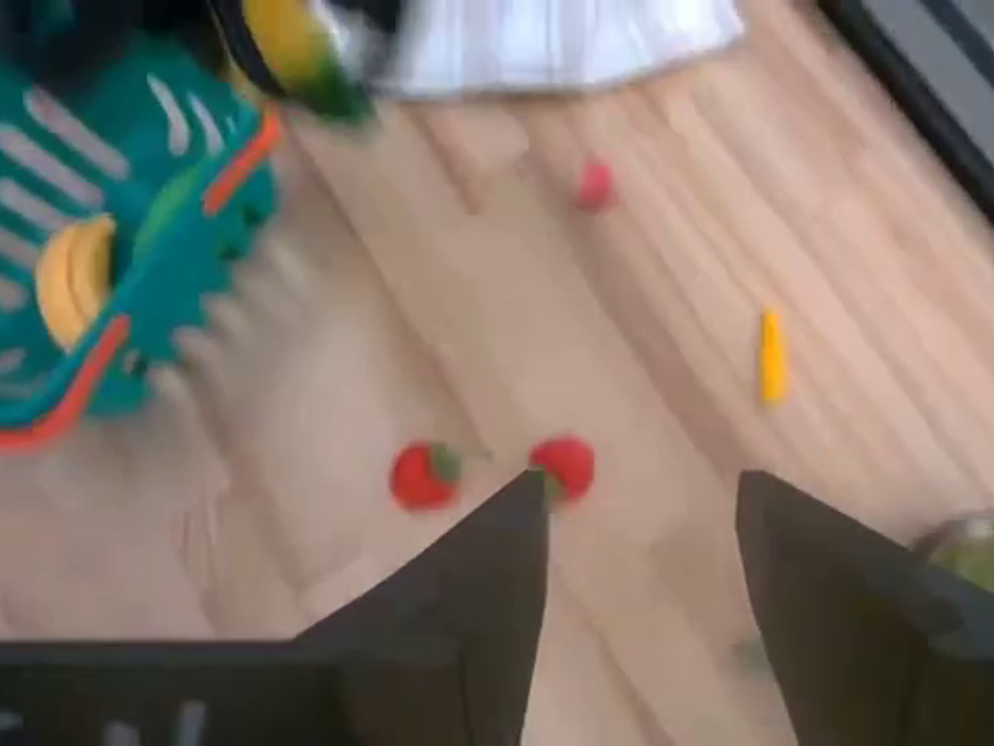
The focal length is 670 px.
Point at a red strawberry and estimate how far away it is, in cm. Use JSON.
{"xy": [425, 467], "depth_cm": 38.0}
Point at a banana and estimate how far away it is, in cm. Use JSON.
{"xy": [71, 276], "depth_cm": 38.8}
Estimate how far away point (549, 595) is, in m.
0.400
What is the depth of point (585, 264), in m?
0.452
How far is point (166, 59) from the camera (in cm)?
38.7
